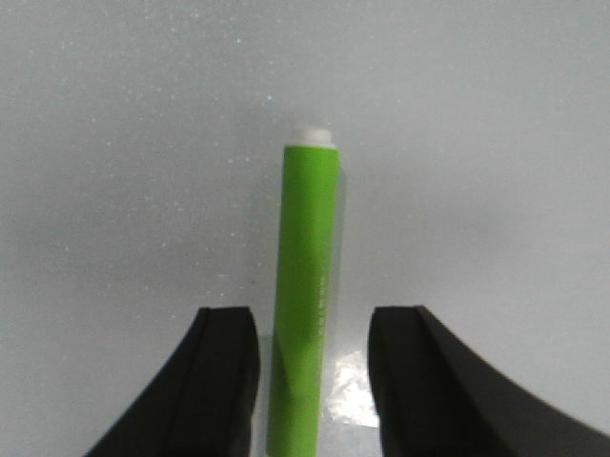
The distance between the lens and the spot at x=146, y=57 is 0.138 m.
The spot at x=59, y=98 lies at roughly 0.138 m from the camera.
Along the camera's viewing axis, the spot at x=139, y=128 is 0.139 m out.
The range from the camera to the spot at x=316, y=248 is 0.127 m.
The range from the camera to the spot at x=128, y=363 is 0.145 m.
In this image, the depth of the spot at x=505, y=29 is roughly 0.138 m.
